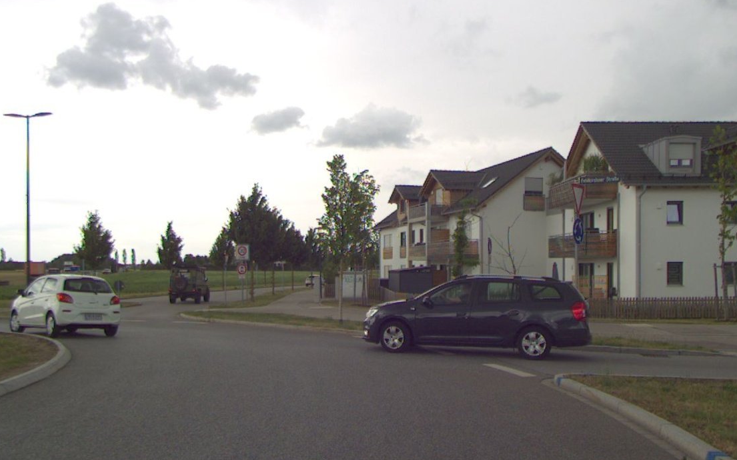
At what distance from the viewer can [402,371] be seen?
9.70m

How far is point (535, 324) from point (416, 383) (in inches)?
161

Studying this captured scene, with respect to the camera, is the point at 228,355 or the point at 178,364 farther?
the point at 228,355

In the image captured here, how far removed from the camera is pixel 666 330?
19013 mm

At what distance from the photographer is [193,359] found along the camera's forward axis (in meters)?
10.9

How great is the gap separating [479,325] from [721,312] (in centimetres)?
1740

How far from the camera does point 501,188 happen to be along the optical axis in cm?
4532

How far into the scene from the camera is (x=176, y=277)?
123 feet

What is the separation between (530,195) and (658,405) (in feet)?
131

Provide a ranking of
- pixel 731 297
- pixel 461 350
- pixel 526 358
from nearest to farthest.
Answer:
pixel 526 358 → pixel 461 350 → pixel 731 297

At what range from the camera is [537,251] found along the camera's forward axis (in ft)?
151

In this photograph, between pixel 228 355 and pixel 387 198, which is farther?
pixel 387 198

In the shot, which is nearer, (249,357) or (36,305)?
(249,357)

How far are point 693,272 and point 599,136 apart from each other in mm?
8354

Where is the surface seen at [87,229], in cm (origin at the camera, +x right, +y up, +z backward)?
(-1970, 7, -4537)

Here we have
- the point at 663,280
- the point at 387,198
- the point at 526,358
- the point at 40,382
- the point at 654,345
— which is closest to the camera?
the point at 40,382

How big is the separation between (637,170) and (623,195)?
1424 mm

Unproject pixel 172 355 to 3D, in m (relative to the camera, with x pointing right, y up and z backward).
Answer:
(-3.42, -2.09, -11.21)

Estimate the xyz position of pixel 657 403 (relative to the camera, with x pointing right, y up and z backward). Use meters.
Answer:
(3.16, -1.82, -7.20)

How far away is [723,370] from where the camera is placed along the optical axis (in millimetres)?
10520

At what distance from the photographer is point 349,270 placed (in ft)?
131

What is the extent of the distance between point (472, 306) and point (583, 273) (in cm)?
2429

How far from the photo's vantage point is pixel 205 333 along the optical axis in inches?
628
